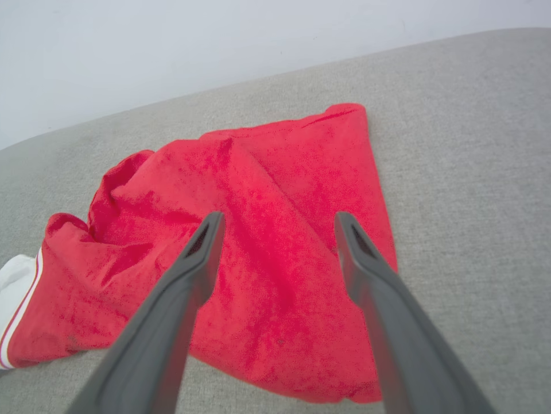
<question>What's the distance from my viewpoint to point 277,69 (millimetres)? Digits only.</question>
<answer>578</answer>
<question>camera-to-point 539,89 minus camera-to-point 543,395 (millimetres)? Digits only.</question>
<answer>121</answer>
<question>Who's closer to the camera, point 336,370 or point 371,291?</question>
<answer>point 371,291</answer>
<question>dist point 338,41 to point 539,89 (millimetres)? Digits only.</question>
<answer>370</answer>
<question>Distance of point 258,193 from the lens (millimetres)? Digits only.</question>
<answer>208</answer>
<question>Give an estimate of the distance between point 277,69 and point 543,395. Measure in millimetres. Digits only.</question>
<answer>602</answer>
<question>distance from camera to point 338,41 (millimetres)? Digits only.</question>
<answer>529</answer>
